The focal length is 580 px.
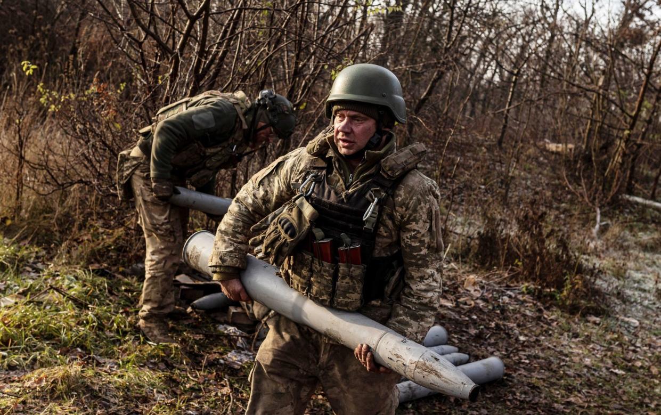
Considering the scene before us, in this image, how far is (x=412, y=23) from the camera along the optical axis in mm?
7102

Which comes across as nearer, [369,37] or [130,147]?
[130,147]

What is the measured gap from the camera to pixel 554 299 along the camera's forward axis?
6.85 metres

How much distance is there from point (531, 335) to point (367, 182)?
420 centimetres

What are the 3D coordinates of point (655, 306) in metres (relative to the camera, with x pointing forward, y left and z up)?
(7.21, -4.05, -1.23)

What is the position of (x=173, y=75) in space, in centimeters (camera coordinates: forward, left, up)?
(518, 141, 118)

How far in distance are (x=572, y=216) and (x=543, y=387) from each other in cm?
666

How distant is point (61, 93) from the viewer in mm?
7453

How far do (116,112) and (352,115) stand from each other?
374 centimetres

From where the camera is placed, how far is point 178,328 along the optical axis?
470 centimetres

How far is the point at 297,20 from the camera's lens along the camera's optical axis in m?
5.59

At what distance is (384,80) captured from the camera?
2.64 m

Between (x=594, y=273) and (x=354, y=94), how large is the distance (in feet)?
20.1

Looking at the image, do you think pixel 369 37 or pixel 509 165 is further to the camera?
pixel 509 165

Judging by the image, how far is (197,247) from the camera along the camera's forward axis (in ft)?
10.6

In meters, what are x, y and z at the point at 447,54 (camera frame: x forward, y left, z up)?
(7.78, -1.57, 2.06)

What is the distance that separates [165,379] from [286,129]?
6.74 feet

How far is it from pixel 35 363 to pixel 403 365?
2.61 m

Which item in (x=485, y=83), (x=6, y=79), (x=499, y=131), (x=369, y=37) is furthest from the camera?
(x=485, y=83)

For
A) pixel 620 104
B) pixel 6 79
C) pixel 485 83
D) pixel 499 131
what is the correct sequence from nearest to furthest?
pixel 6 79 → pixel 620 104 → pixel 499 131 → pixel 485 83

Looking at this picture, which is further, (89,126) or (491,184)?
(491,184)

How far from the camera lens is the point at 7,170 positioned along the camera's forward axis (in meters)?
5.95

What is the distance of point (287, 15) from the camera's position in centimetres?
546
